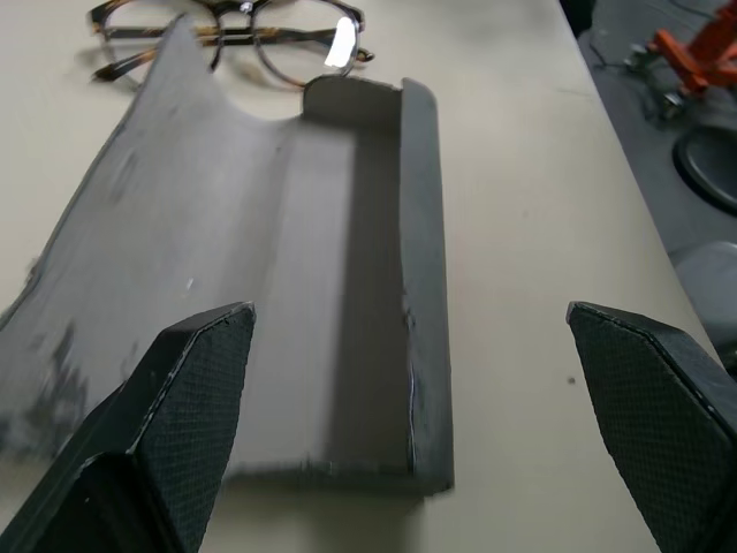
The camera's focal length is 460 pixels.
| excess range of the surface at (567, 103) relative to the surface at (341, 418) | 5 in. |
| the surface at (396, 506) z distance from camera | 5 in. |
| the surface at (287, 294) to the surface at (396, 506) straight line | 3 in. |
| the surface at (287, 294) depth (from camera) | 6 in. |
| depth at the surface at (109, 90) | 8 in. |
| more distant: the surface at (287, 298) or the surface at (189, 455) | The surface at (287, 298). |
